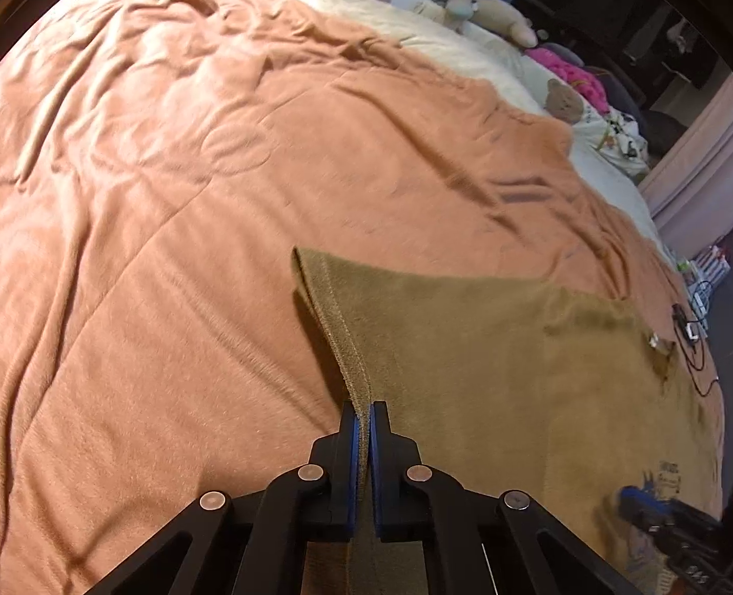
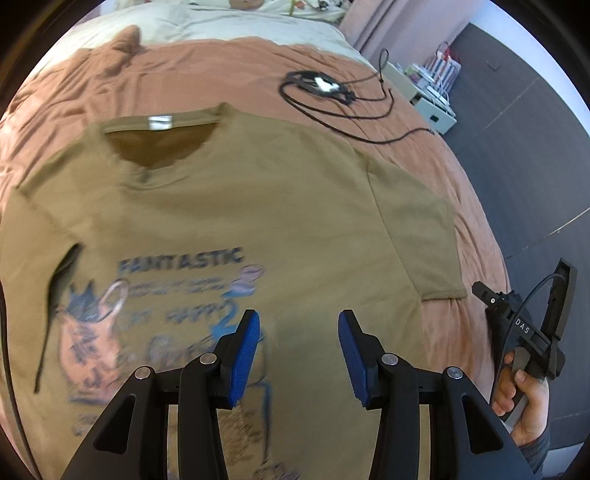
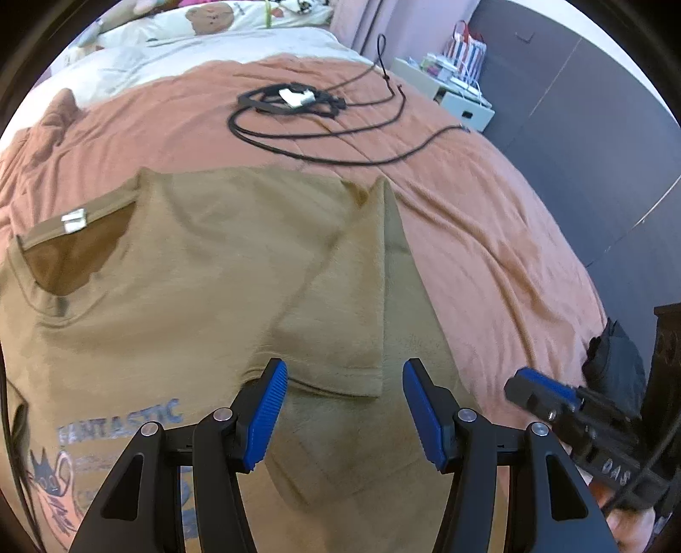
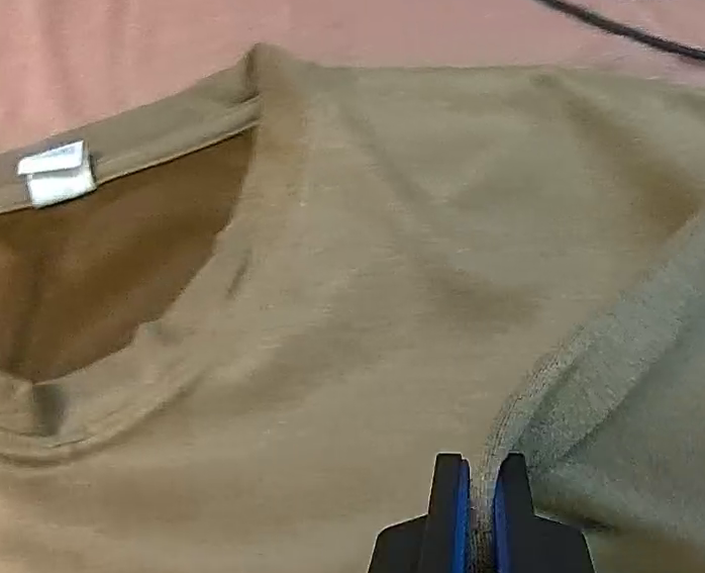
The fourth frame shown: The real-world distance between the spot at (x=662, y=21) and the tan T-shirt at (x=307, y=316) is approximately 6.7 inches.
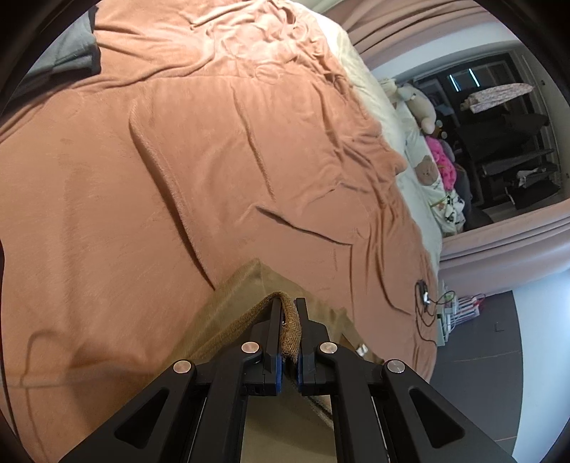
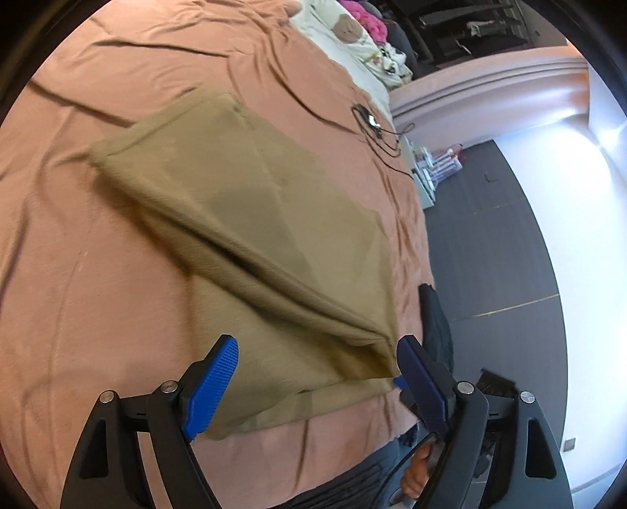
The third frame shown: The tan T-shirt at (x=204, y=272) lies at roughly 6.1 inches from the camera.
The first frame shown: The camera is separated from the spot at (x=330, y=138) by 9.6 inches.
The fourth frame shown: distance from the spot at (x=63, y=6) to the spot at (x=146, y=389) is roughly 7.0 inches
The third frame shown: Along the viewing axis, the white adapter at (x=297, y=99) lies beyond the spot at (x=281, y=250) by 2.6 inches.
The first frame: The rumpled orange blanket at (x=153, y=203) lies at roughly 6.4 inches from the camera.
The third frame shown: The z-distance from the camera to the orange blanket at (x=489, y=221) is 9.5 inches.
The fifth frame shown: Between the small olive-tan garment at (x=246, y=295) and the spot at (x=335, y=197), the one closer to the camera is the small olive-tan garment at (x=246, y=295).
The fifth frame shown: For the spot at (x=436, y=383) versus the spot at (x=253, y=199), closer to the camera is the spot at (x=253, y=199).
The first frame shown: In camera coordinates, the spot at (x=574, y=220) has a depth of 12.5 inches.
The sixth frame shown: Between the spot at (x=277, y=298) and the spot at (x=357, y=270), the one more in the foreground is the spot at (x=277, y=298).
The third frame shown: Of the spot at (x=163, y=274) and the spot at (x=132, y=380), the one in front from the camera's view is the spot at (x=132, y=380).
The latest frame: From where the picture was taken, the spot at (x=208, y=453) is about 4.9 inches away.
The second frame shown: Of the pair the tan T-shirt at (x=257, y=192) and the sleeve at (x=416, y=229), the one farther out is the sleeve.
